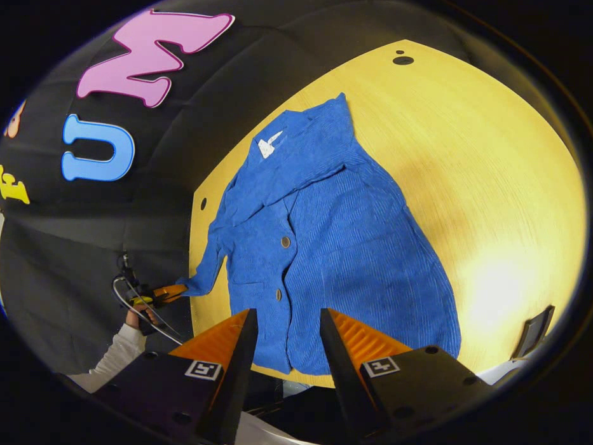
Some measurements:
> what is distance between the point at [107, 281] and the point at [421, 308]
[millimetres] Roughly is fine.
1173 millimeters
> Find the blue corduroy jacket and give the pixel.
[337, 249]
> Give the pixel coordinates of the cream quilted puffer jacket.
This photo doesn't show any cream quilted puffer jacket.
